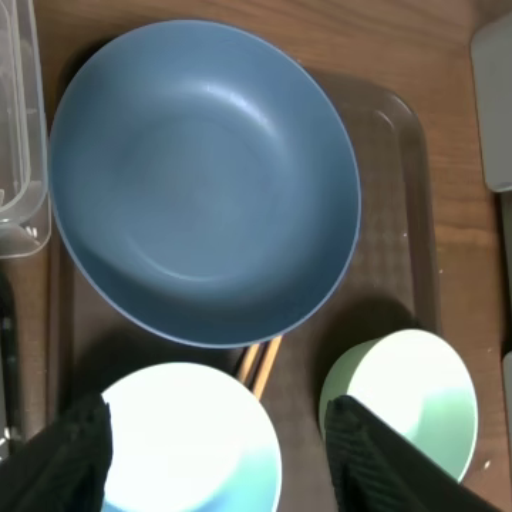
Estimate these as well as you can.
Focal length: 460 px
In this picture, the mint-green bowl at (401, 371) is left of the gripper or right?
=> right
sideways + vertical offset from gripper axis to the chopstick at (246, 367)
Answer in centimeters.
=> 2.1 centimeters right, then 13.7 centimeters down
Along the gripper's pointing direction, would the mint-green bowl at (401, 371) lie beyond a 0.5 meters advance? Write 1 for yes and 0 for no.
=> 0
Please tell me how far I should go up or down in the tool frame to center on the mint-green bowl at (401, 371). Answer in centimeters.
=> 16.8 centimeters down
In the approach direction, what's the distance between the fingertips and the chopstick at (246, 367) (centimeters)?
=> about 18.3 centimeters
